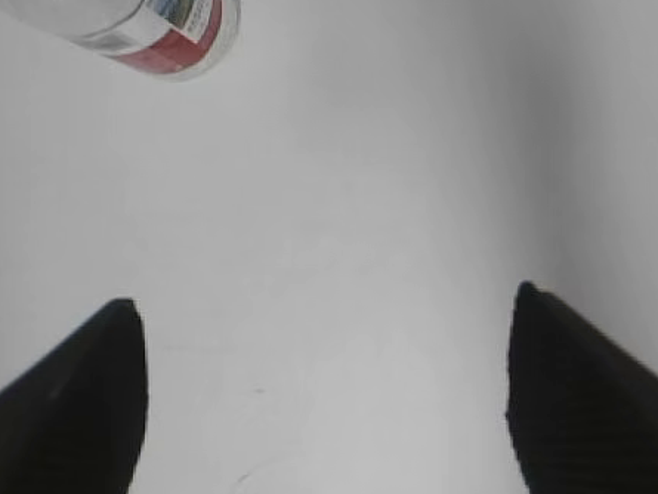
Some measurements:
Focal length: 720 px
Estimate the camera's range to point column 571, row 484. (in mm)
99 mm, roughly.

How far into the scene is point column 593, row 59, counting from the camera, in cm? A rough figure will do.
I'd say 36 cm.

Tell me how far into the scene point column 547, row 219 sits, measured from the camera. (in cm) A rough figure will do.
Roughly 37 cm.

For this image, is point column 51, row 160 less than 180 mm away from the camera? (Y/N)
N

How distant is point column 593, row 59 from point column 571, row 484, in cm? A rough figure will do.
Somewhere around 31 cm.

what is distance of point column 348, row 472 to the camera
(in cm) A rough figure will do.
39 cm or so.

